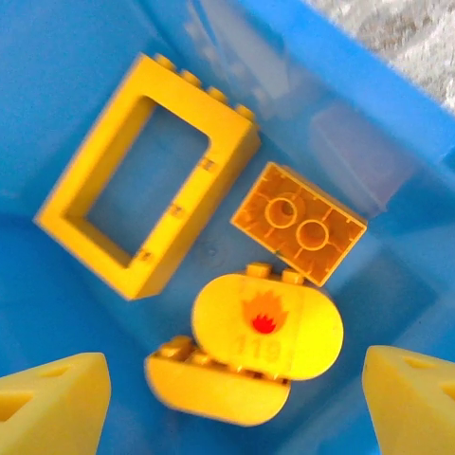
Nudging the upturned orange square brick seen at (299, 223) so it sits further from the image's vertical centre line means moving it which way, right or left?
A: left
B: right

B

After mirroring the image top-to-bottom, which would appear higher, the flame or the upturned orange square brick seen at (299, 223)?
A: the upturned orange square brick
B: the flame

B

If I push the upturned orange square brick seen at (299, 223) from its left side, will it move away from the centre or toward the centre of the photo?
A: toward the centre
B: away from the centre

B

